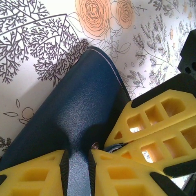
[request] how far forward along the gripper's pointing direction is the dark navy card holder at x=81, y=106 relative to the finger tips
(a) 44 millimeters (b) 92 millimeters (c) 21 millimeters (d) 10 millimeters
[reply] c
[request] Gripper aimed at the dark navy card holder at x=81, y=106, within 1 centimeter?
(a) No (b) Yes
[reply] a
